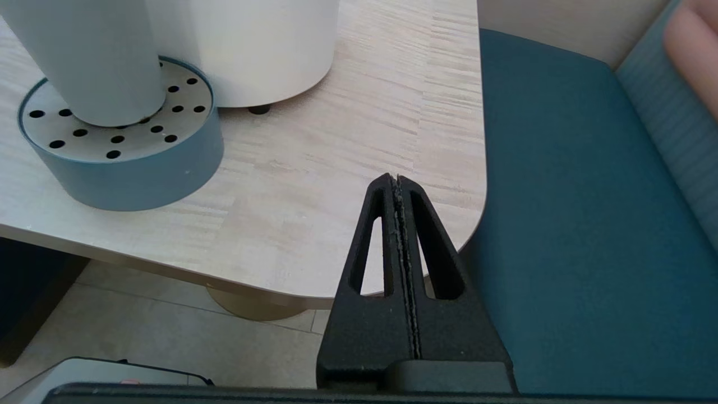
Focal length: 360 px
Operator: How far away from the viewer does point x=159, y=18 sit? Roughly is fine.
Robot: 25 centimeters.
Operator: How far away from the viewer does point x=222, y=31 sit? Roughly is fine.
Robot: 26 centimeters.
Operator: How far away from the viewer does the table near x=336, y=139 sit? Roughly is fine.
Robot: 31 centimeters.
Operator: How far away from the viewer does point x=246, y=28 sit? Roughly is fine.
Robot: 27 centimeters.
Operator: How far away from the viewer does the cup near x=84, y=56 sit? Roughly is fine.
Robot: 20 centimeters.
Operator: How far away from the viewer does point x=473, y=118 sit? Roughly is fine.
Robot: 37 centimeters.
